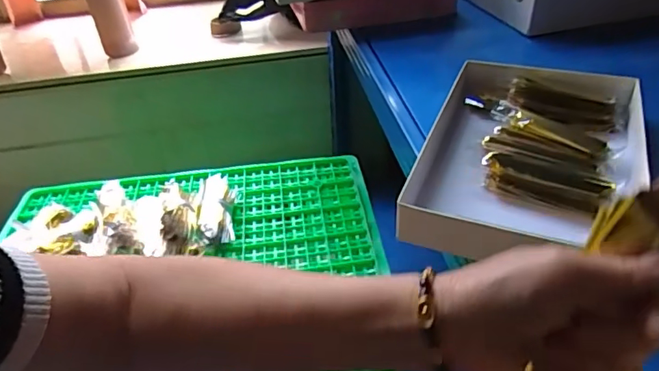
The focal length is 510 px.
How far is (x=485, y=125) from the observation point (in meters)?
0.632

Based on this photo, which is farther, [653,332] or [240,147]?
[240,147]

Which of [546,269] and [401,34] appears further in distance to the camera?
[401,34]

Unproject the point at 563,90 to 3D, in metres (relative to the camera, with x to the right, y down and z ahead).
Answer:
(0.288, -0.118, 0.634)

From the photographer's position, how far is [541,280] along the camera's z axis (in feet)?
0.813

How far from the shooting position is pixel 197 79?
128.5cm

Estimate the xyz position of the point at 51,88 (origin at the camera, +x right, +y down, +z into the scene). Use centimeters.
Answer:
(-69.2, -24.3, 124.5)

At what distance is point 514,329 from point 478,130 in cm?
40.6

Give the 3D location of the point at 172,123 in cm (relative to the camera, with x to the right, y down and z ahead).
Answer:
(-43.1, -17.1, 138.0)

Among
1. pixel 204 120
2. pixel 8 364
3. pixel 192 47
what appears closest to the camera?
pixel 8 364

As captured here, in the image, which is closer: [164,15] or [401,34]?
[401,34]

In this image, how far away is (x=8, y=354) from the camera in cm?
23.7

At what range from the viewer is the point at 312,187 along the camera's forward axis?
3.157ft

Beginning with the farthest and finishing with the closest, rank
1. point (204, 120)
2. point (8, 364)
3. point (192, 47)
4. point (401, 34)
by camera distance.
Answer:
1. point (192, 47)
2. point (204, 120)
3. point (401, 34)
4. point (8, 364)

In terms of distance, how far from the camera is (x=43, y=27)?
62.32 inches

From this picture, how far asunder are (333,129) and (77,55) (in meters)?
0.904

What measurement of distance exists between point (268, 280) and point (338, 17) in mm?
717

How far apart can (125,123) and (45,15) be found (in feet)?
1.733

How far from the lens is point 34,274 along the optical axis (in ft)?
0.822

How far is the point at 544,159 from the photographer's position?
21.84 inches

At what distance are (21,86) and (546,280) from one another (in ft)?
4.378

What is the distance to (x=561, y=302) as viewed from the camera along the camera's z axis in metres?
0.248

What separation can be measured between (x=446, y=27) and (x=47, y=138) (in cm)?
108.7
